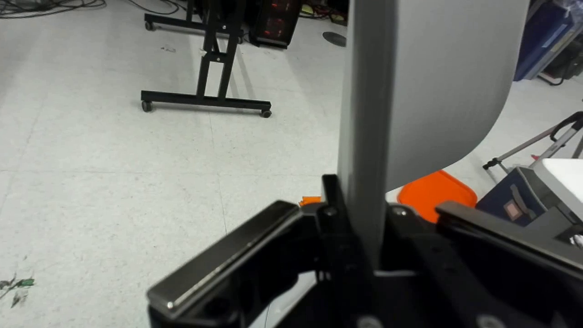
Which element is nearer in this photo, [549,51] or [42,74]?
[42,74]

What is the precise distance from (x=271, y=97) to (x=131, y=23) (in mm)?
890

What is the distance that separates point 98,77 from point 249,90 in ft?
2.203

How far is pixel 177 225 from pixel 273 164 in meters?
0.471

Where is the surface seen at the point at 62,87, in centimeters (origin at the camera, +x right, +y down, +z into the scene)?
(-90.6, -30.5, 132.8)

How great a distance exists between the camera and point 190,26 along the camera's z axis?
6.251 ft

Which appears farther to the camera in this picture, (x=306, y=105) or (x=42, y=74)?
(x=306, y=105)

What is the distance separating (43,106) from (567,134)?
6.500ft

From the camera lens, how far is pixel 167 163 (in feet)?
3.980

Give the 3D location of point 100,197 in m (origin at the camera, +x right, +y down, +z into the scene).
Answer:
(-0.590, 0.104, 1.037)

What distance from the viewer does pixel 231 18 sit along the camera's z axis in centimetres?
121.3

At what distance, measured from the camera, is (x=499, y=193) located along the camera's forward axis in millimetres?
1381

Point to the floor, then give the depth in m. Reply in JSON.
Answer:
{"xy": [113, 205], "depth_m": 1.032}

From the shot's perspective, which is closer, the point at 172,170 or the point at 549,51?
the point at 172,170

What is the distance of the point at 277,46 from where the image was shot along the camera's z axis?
2.153m

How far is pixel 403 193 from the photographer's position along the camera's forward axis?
4.856 ft

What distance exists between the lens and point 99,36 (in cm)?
164.8

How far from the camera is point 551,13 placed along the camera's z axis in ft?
8.573
